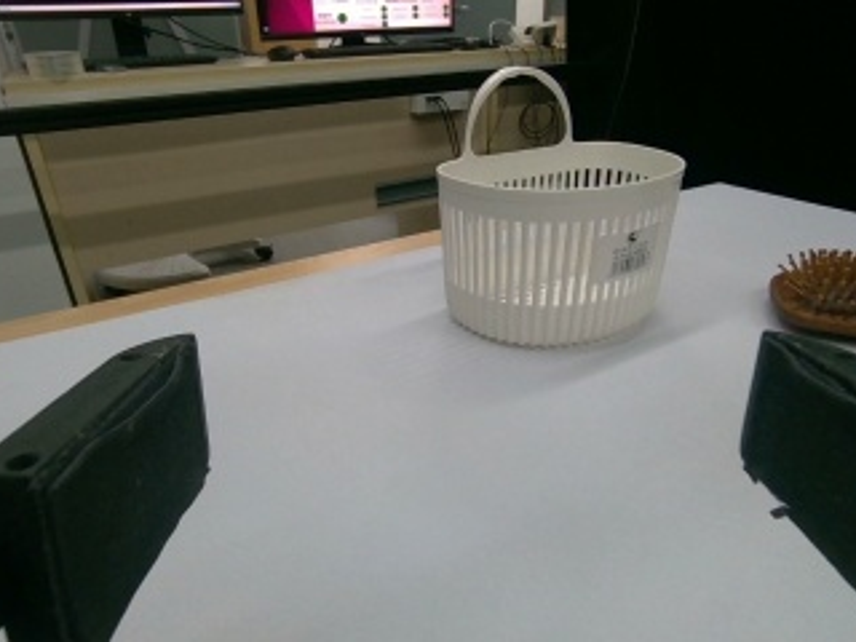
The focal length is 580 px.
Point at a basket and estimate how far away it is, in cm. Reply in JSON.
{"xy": [557, 212], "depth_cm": 31.5}
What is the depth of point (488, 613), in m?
0.20
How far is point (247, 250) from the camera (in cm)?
228.9
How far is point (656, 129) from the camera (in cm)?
154.0
